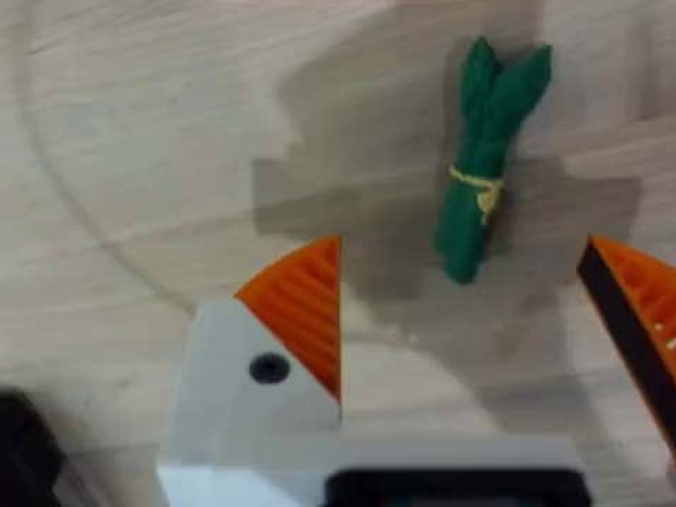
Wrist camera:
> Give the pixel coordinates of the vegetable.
(487, 162)
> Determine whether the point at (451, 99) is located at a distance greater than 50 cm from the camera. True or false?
False
